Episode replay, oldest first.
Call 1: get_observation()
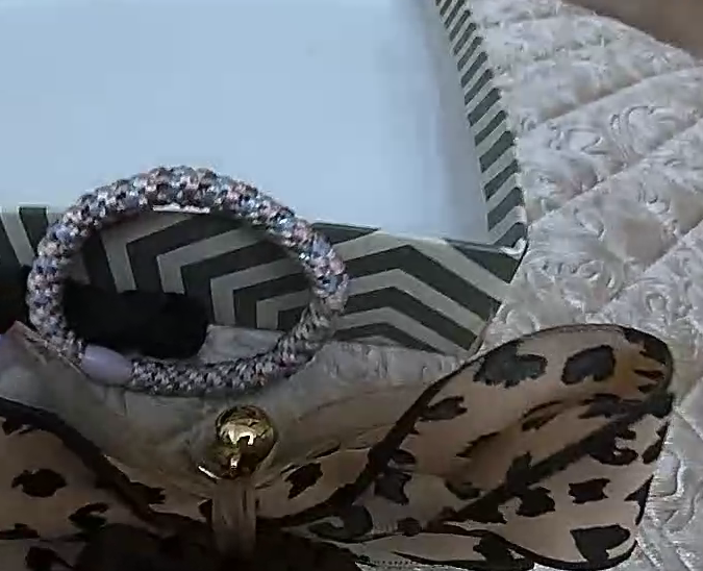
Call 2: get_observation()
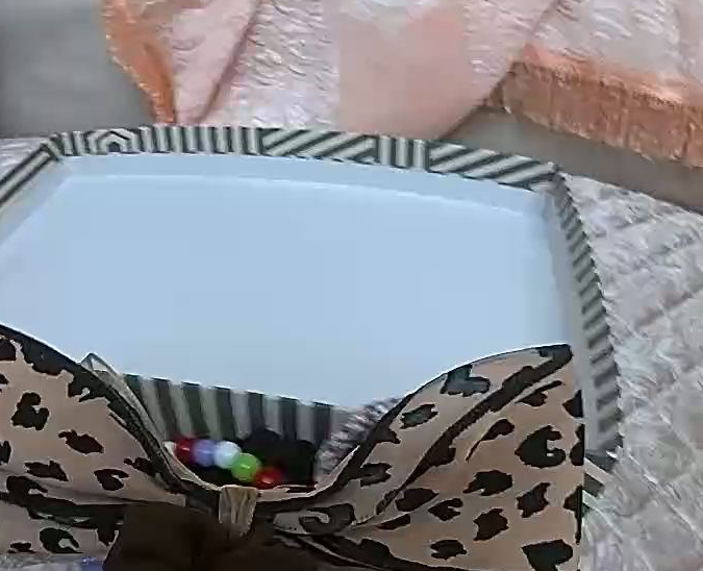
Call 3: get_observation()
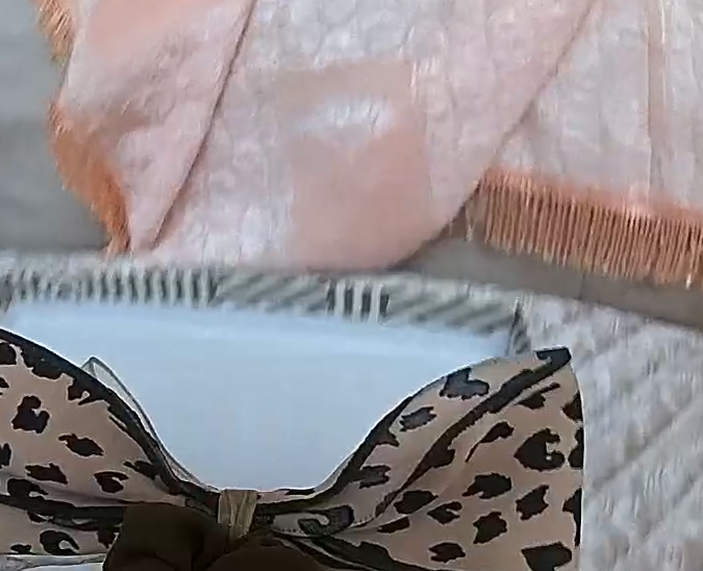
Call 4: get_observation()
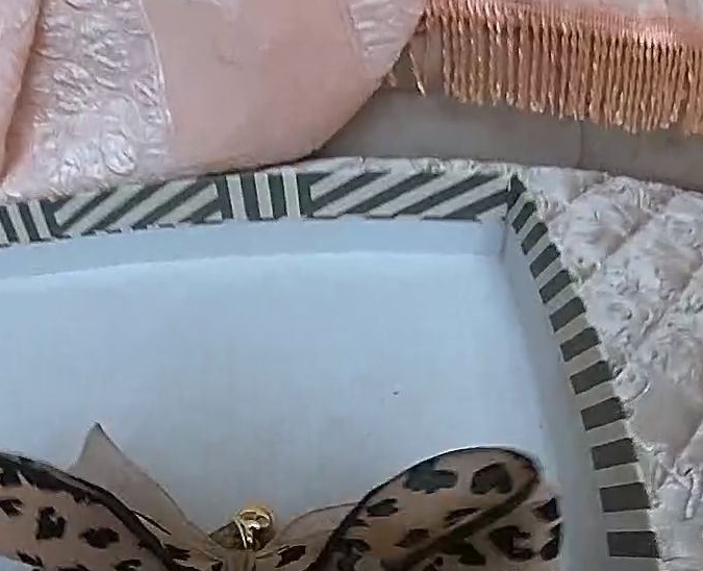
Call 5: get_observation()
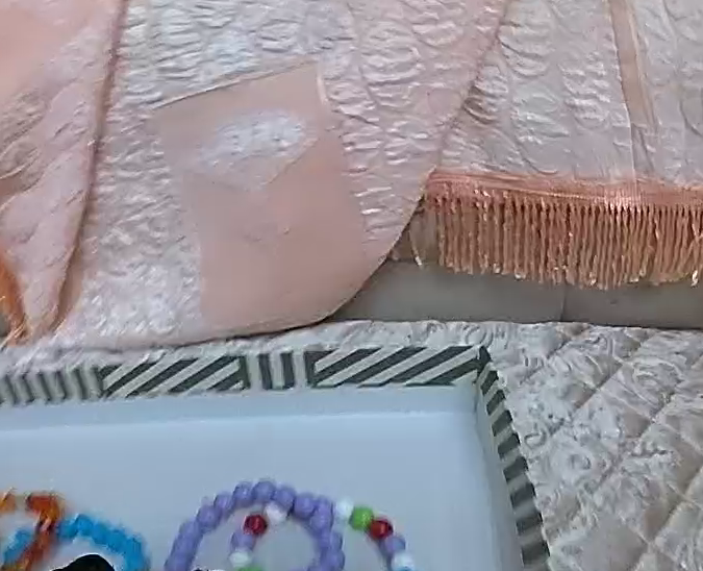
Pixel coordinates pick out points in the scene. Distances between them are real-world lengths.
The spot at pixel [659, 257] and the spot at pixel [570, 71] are 0.107 m apart.
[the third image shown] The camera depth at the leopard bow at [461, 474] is 0.119 m.
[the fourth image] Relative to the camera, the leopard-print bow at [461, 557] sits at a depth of 0.120 m.
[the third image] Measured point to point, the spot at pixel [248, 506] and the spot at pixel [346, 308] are 0.267 m apart.
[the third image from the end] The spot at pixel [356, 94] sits 0.412 m from the camera.
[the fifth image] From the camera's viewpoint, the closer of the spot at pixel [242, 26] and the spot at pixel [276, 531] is the spot at pixel [276, 531].
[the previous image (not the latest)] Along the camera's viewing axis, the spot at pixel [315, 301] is 0.235 m out.
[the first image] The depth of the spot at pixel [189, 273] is 0.139 m.
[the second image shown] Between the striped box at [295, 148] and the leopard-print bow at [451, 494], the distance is 0.314 m.
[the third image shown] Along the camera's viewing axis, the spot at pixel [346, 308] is 0.381 m out.
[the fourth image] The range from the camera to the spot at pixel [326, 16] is 0.270 m.
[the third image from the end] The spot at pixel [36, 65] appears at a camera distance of 0.477 m.
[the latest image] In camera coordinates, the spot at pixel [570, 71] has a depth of 0.299 m.
